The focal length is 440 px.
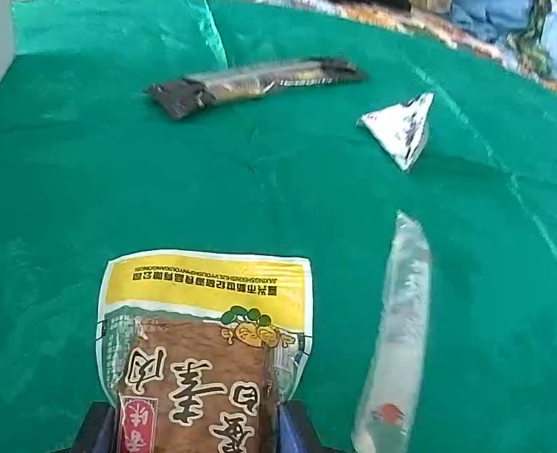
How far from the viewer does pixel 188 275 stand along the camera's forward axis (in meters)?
0.122

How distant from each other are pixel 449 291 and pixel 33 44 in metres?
0.400

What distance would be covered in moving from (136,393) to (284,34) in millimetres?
443

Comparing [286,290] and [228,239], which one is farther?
[228,239]

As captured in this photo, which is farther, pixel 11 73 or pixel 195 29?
pixel 195 29

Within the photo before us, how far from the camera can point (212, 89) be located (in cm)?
30.4

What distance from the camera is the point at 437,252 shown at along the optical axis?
0.828 feet

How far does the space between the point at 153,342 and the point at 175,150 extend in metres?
0.175

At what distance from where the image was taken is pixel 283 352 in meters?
0.118

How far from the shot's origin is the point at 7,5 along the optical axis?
0.282 metres

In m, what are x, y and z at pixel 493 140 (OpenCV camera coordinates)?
(0.216, -0.091, 0.399)

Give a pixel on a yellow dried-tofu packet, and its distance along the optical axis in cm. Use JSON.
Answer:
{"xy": [200, 418], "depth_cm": 10.1}

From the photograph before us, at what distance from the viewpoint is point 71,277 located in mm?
181

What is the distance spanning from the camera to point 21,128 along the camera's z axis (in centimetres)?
25.2

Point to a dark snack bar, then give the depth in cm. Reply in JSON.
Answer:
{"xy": [253, 84], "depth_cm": 32.8}

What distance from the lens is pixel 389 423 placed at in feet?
0.543

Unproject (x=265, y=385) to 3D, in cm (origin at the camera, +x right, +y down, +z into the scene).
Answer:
(-0.3, 4.1, 11.0)

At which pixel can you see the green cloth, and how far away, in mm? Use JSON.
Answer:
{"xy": [117, 181], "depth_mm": 232}

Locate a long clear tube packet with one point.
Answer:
(396, 346)

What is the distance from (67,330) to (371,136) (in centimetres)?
25.5

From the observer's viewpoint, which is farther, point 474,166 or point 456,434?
point 474,166

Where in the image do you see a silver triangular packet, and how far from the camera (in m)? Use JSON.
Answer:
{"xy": [404, 131], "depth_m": 0.303}
